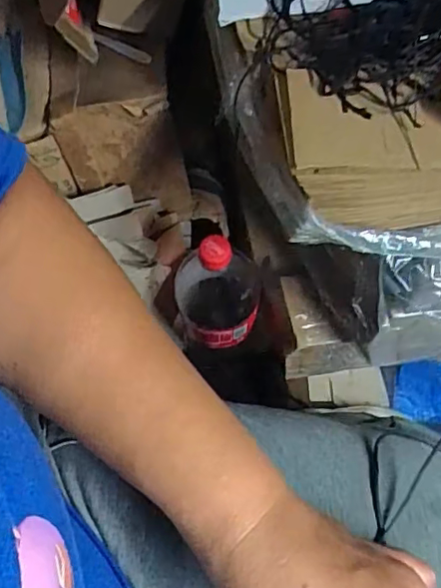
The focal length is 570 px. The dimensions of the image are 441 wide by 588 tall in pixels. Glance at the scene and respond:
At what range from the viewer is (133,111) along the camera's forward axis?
1.689 feet

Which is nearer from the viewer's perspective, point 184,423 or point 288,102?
point 184,423

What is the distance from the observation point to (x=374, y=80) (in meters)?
0.402

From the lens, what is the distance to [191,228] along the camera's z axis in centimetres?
66.4

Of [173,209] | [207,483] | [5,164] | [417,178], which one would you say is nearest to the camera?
[207,483]

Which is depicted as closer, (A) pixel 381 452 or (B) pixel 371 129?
(A) pixel 381 452

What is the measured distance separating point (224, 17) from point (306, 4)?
0.192ft

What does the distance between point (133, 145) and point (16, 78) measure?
0.120m

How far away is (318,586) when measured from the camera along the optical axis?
8.47 inches

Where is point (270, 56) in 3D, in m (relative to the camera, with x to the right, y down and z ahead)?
(0.035, -0.167, 0.418)

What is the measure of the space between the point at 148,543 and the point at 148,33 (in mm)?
441

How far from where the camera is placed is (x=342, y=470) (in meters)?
0.300

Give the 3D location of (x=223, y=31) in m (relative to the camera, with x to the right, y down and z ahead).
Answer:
(0.002, -0.192, 0.436)

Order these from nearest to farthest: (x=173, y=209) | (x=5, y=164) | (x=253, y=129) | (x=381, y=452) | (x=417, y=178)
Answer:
(x=5, y=164) → (x=381, y=452) → (x=417, y=178) → (x=253, y=129) → (x=173, y=209)

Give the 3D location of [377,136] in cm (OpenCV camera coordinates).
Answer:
(10.4, -10.4, 39.1)

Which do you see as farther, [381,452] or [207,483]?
[381,452]

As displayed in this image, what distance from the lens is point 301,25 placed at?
0.420 metres

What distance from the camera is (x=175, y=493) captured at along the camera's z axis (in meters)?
0.229

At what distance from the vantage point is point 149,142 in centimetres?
55.0

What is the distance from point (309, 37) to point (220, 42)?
0.069 metres

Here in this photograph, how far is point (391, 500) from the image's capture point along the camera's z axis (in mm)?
291

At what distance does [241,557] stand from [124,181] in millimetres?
436
